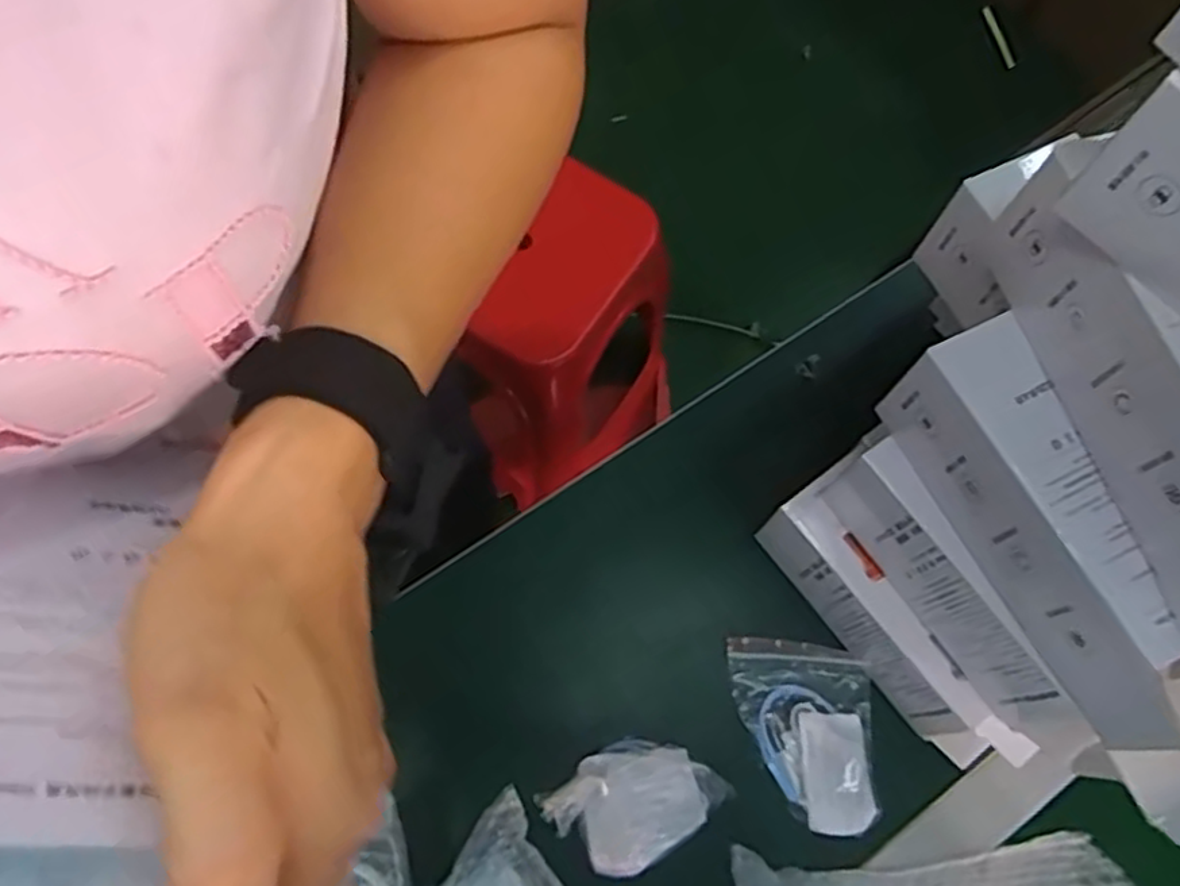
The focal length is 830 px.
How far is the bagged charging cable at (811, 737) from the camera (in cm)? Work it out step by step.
Endpoints: (811, 643), (812, 831)
Actual span ≈ 11.8 cm
Span in the image = √((812 − 811)² + (831 − 643)²) = 188 px
Depth = focal length × actual span / span in the image = 830 × 11.8 / 188 = 52.1 cm
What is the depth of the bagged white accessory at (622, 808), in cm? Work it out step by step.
Endpoints: (591, 867), (713, 769)
Actual span ≈ 9.3 cm
Span in the image = √((713 − 591)² + (867 − 769)²) = 156 px
Depth = focal length × actual span / span in the image = 830 × 9.3 / 156 = 49.5 cm
